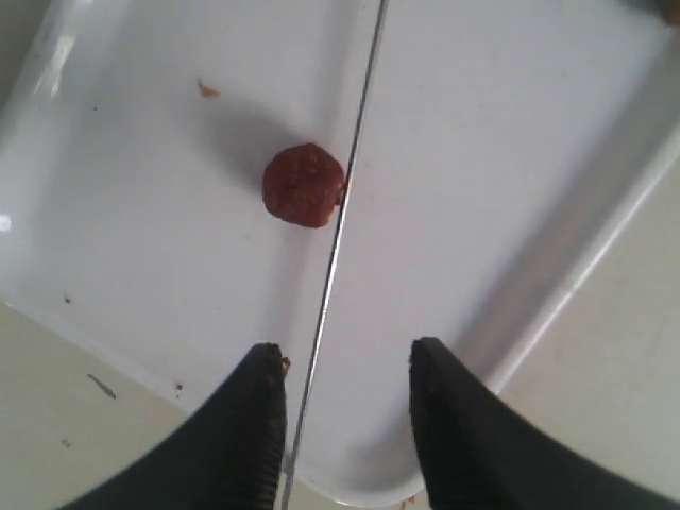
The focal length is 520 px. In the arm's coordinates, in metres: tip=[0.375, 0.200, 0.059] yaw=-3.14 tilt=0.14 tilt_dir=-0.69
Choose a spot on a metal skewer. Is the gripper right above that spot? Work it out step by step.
Metal skewer: at (332, 270)
Spot straight below the gripper: (361, 277)
Offset right in the picture ≈ -0.010 m
Offset up in the picture ≈ 0.003 m
Picture right, in the arm's axes = (cos(yaw), sin(yaw)) = (cos(-3.14), sin(-3.14)) = (-1.000, -0.002)
Picture up, in the arm's axes = (-sin(yaw), cos(yaw)) = (0.002, -1.000)
Move = offset right × picture right + offset up × picture up = -0.010 × (-1.000, -0.002) + 0.003 × (0.002, -1.000) = (0.010, -0.003) m
Goal = tip + move = (0.375, 0.200) + (0.010, -0.003) = (0.385, 0.197) m
Distance to move = √(0.010² + (-0.003)²) = 0.010 m
Lined up (within 0.02 m)? 0.010 < 0.02, so yes
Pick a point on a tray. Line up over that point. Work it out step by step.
Tray: at (521, 135)
Spot straight below the gripper: (361, 277)
Offset right in the picture ≈ 0.051 m
Offset up in the picture ≈ 0.052 m
Picture right, in the arm's axes = (cos(yaw), sin(yaw)) = (cos(-3.14), sin(-3.14)) = (-1.000, -0.002)
Picture up, in the arm's axes = (-sin(yaw), cos(yaw)) = (0.002, -1.000)
Move = offset right × picture right + offset up × picture up = 0.051 × (-1.000, -0.002) + 0.052 × (0.002, -1.000) = (-0.051, -0.052) m
Goal = tip + move = (0.375, 0.200) + (-0.051, -0.052) = (0.324, 0.148) m
Distance to move = √((-0.051)² + (-0.052)²) = 0.073 m
Lined up before moving (within 0.02 m)? 0.073 ≥ 0.02, so no
